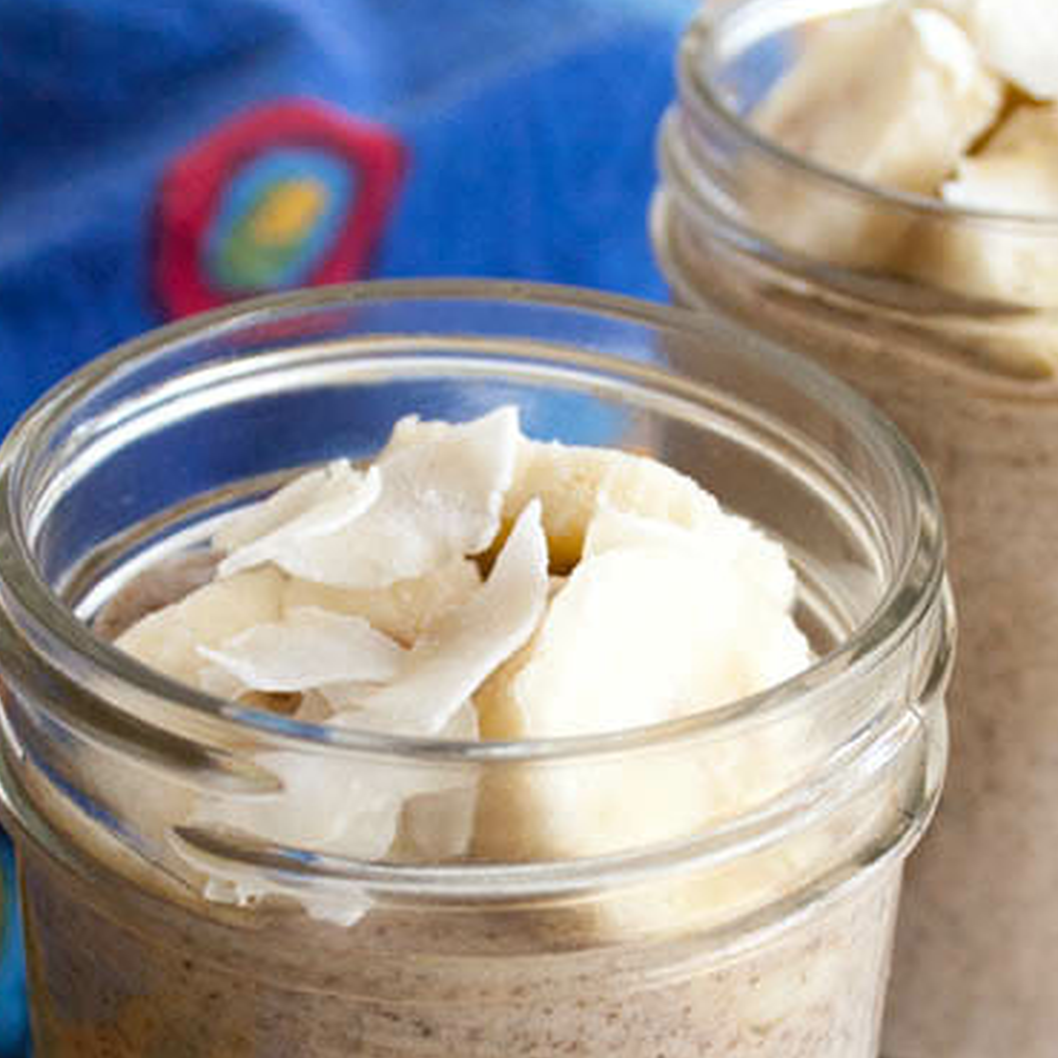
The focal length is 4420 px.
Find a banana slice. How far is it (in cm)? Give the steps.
Position in the image: (629, 675)
Opposite edges: (543, 858), (726, 534)
Apparent size = sqrt((726 - 543)**2 + (858 - 534)**2) = 372 px
Real size ~ 2.7 cm
Distance from the camera = focal length * real size / apparent size = 4420 * 2.7 / 372 = 32.1 cm
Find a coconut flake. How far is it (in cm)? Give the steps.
Position in the image: (420, 503)
Opposite edges: (305, 580), (520, 425)
Apparent size = sqrt((520 - 305)**2 + (580 - 425)**2) = 265 px
Real size ~ 2.0 cm
Distance from the camera = focal length * real size / apparent size = 4420 * 2.0 / 265 = 33.4 cm
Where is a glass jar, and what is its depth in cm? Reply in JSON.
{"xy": [451, 1042], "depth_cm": 31.3}
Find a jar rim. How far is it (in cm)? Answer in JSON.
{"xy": [207, 718], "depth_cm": 30.7}
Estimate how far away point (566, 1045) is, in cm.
31.4
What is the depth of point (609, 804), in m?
0.31
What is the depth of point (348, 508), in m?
0.33
